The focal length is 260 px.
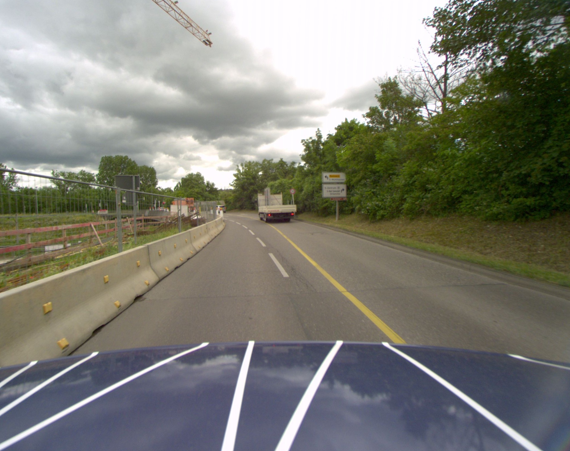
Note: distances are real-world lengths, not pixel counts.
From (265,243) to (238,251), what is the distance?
1842 mm

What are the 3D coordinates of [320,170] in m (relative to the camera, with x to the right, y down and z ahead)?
(3.36, -5.52, 26.46)

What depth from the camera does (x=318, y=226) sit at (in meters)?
18.6

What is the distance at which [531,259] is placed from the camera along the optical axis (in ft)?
22.2

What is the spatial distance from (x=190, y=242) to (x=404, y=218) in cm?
1010

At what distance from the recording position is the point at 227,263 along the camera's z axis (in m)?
7.89

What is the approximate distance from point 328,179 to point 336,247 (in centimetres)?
1016

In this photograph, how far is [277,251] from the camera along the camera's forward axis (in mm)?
9718

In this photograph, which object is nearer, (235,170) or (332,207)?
(332,207)

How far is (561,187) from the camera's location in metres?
6.92

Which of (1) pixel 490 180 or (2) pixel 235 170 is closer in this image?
(1) pixel 490 180

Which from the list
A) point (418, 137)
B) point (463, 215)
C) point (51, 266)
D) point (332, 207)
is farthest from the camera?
point (332, 207)

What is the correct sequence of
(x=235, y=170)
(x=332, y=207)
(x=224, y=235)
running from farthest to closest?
(x=235, y=170)
(x=332, y=207)
(x=224, y=235)

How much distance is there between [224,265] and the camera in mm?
7601

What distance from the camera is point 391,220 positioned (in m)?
14.2

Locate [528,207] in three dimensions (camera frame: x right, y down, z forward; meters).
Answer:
(6.09, -0.49, 7.48)

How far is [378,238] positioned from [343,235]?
2619 mm

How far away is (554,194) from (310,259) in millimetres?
6098

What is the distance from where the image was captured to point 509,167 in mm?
7520

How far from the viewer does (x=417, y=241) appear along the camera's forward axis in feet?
34.4

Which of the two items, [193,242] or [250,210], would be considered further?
[250,210]

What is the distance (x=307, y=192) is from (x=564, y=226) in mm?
18963

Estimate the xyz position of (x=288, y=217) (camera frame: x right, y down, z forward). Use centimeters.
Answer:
(16, -72, 2185)
